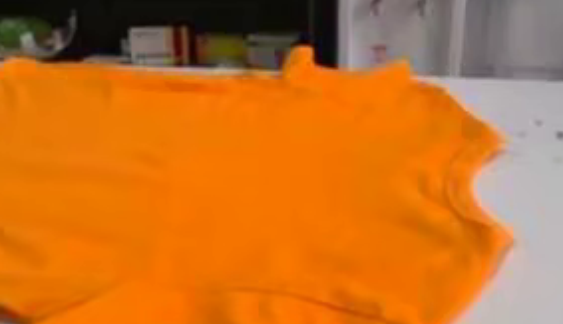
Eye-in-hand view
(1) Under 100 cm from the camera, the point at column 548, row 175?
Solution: yes
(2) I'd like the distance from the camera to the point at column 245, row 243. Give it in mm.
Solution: about 396 mm
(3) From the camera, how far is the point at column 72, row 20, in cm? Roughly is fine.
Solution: about 212 cm
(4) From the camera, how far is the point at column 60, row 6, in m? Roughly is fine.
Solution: about 2.13 m
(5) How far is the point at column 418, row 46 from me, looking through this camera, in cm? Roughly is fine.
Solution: about 162 cm
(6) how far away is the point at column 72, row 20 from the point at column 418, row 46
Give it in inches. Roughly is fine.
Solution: about 44 in
